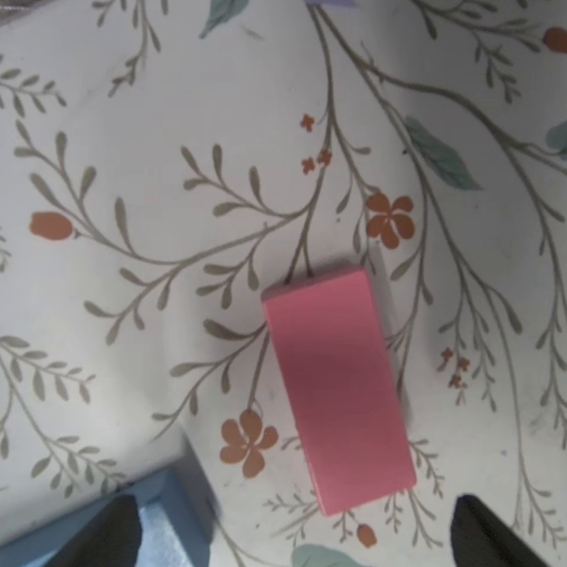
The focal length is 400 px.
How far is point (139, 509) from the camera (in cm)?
10.4
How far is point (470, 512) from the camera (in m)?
0.087
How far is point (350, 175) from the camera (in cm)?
11.4
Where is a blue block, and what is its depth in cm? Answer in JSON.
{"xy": [169, 542], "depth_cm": 10.5}
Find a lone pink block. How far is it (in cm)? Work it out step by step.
Pixel: (338, 390)
Endpoints: (289, 401), (394, 371)
Span in pixels = sqrt((394 - 289)^2 + (401 - 371)^2) = 109 px
Actual span ≈ 2.9 cm
Depth = focal length * actual span / span in pixels = 400 * 2.9 / 109 = 10.6 cm
